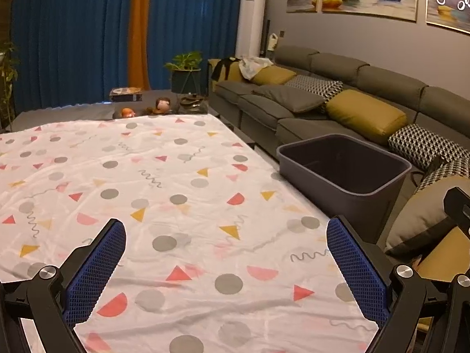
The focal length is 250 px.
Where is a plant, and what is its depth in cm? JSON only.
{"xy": [189, 60], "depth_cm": 154.5}
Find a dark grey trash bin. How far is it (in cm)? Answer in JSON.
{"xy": [346, 174], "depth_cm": 58.4}
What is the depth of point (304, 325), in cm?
21.0
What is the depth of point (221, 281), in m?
0.264
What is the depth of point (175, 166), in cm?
49.4
